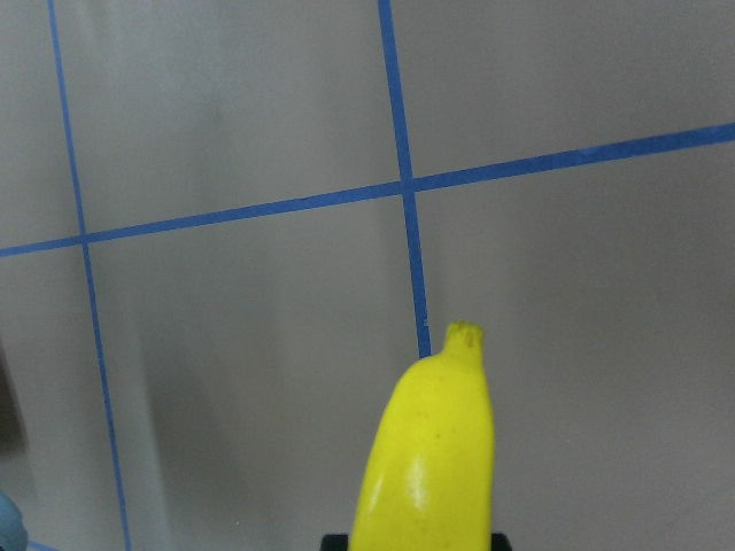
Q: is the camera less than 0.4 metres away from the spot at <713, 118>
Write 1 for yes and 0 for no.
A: 1
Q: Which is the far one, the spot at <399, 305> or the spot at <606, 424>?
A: The spot at <399, 305>.
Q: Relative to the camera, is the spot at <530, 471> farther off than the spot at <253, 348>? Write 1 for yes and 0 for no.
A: 0
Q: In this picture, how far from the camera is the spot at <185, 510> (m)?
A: Approx. 0.559 metres.
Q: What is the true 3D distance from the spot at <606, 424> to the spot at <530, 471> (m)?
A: Approx. 0.065 metres.
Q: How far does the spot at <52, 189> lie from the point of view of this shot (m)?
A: Approx. 0.611 metres.
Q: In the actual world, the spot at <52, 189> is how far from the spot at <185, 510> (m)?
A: Approx. 0.391 metres.
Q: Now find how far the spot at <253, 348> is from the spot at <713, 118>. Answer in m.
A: Approx. 0.389 metres.
